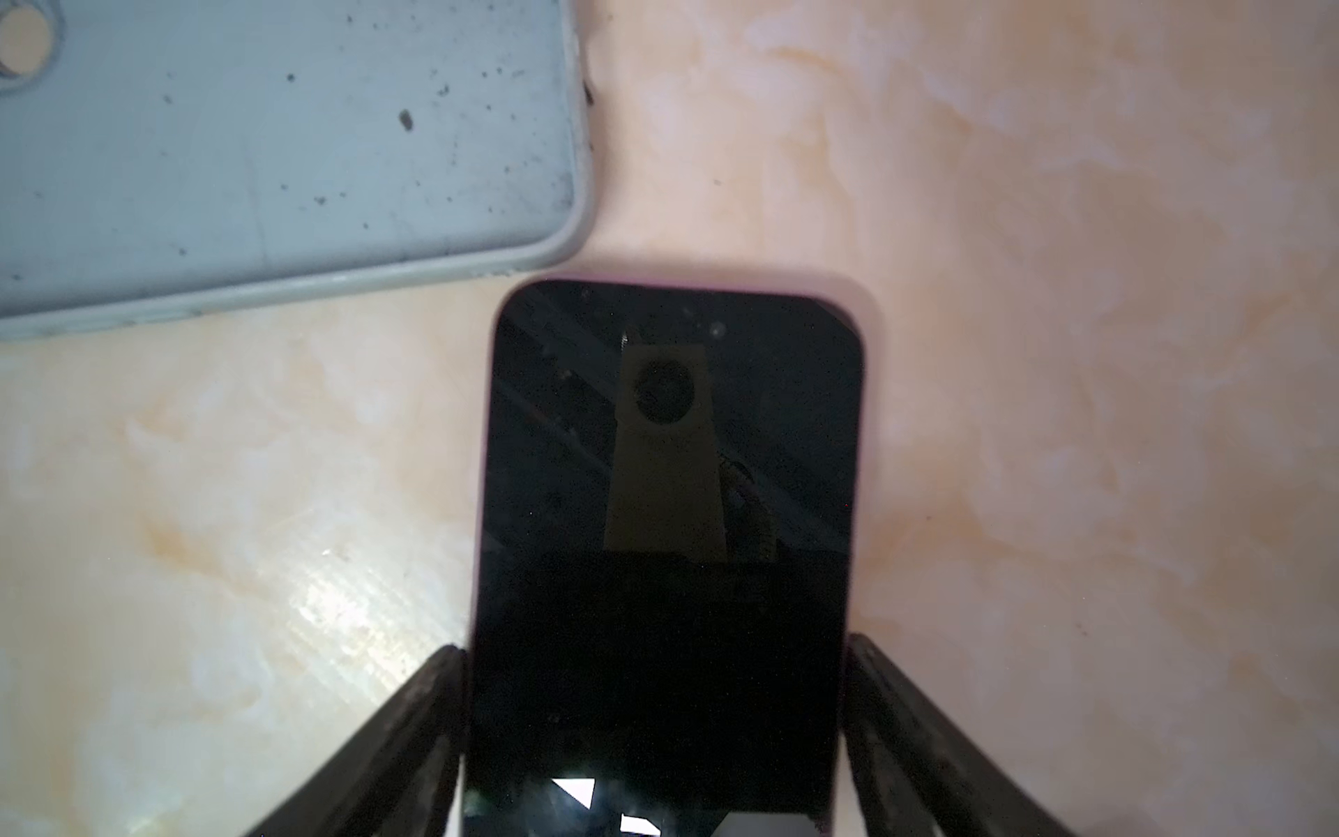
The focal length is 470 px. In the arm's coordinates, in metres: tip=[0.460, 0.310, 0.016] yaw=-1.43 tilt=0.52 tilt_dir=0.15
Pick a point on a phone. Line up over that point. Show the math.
Phone: pixel (657, 643)
Spot straight below the gripper: (644, 665)
Error right in the image ≈ 0.003 m
Error up in the image ≈ 0.007 m
Image right, in the arm's axes = (cos(yaw), sin(yaw)) = (cos(-1.43), sin(-1.43)) = (0.140, -0.990)
Image up, in the arm's axes = (-sin(yaw), cos(yaw)) = (0.990, 0.140)
Move = error right × image right + error up × image up = 0.003 × (0.140, -0.990) + 0.007 × (0.990, 0.140) = (0.007, -0.002) m
Target = tip + move = (0.460, 0.310) + (0.007, -0.002) = (0.467, 0.308) m
Distance to move = √(0.007² + (-0.002)²) = 0.007 m
Lined up to begin with (within 0.02 m)? 0.007 < 0.02, so yes
